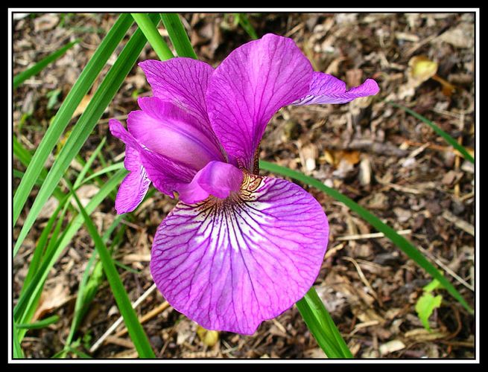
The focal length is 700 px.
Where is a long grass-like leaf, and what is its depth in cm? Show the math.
Pixel: (85, 126)
Opposite edges: (13, 253), (154, 14)
Span in pixels = √((154 − 13)² + (253 − 14)²) = 277 px
Physical span ≈ 10.7 cm
Depth = focal length × physical span / span in pixels = 700 × 10.7 / 277 = 27.0 cm
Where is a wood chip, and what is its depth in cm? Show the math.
Pixel: (459, 222)
Opposite edges: (442, 212), (474, 232)
Span in pixels = √((474 − 442)² + (232 − 212)²) = 38 px
Physical span ≈ 2.0 cm
Depth = focal length × physical span / span in pixels = 700 × 2.0 / 38 = 36.8 cm
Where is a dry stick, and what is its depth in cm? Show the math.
Pixel: (121, 319)
Opposite edges: (90, 352), (155, 284)
Span in pixels = √((155 − 90)² + (352 − 284)²) = 94 px
Physical span ≈ 5.0 cm
Depth = focal length × physical span / span in pixels = 700 × 5.0 / 94 = 37.2 cm
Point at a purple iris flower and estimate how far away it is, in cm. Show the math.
Pixel: (223, 186)
Opposite edges: (226, 59), (232, 331)
Span in pixels = √((232 − 226)² + (331 − 59)²) = 272 px
Physical span ≈ 9.1 cm
Depth = focal length × physical span / span in pixels = 700 × 9.1 / 272 = 23.4 cm
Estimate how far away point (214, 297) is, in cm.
22.7
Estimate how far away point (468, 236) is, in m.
0.37
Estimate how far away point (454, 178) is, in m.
0.39
